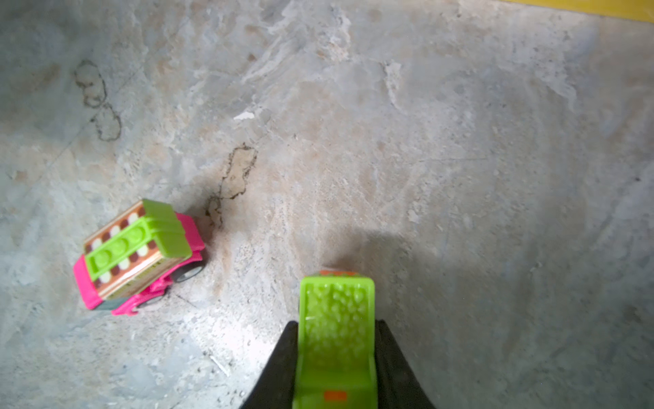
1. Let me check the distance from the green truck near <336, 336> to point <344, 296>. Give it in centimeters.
roughly 1.2 centimetres
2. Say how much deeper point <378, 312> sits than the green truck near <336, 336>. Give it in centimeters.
My estimate is 2.7 centimetres.
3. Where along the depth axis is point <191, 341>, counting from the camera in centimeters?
It's 11.0 centimetres away.
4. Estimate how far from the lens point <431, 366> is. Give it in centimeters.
I'd say 9.9 centimetres.
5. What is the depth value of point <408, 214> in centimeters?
Point <408, 214> sits about 10.8 centimetres away.
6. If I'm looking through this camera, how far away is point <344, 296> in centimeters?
I'd estimate 7.9 centimetres.
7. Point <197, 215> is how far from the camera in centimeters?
Maybe 11.9 centimetres.
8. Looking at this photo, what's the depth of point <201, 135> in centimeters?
Estimated at 12.4 centimetres.
